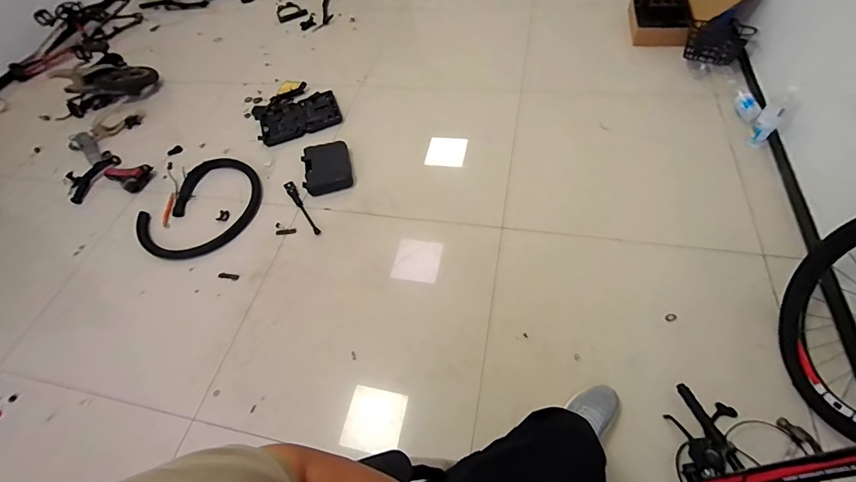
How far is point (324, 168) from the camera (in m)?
1.60
